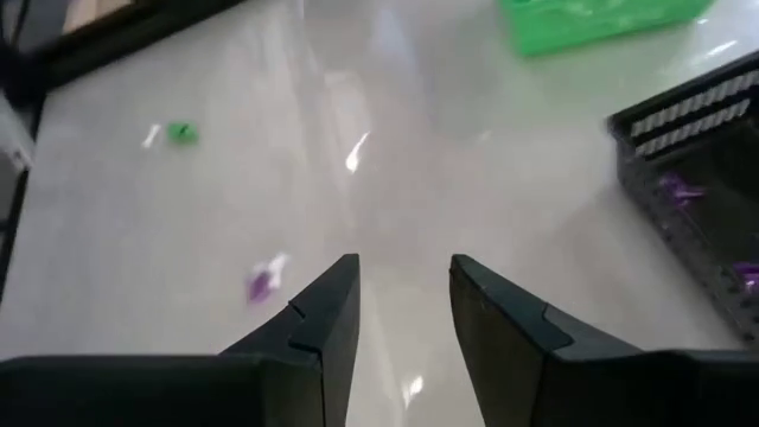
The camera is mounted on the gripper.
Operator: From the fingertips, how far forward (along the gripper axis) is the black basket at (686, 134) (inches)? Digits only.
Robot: 5.2
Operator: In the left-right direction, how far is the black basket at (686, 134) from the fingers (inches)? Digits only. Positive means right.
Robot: +6.8
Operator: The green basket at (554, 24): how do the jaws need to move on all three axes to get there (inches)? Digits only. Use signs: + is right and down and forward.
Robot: +4.5, -3.3, +7.9
